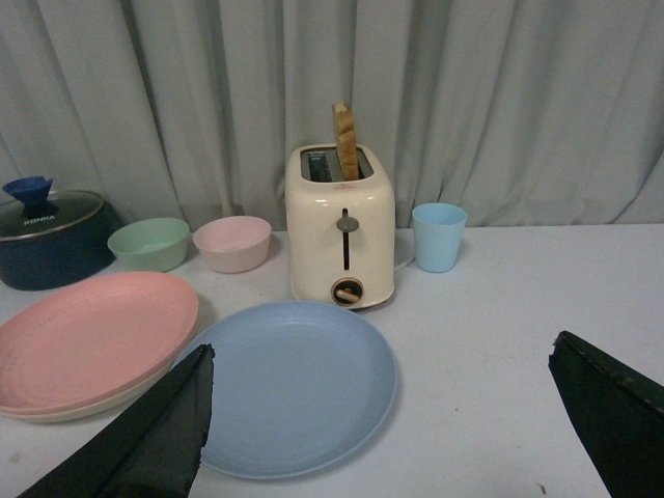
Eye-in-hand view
Camera-to-blue plate seen at (296, 384) range (centimetres)?
41.8cm
Camera-to-pink plate seen at (88, 336) range (centimetres)?
48.9cm
Camera-to-point at (326, 433) range (centimetres)?
36.7cm
Camera-to-point at (142, 228) range (centimetres)?
66.6cm
Camera-to-point at (612, 184) range (centimetres)?
66.4cm
Camera-to-point at (120, 457) range (centimetres)?
6.5cm
